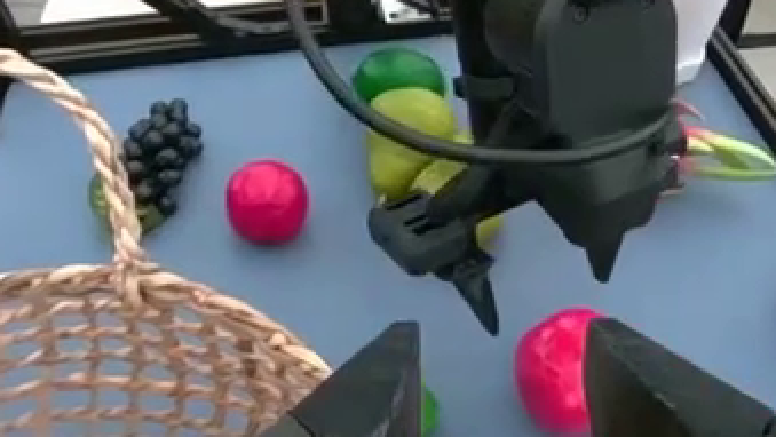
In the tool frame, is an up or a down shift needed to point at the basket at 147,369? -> Down.
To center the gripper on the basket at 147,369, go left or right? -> Left.
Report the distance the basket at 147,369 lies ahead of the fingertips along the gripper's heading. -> 269 millimeters.
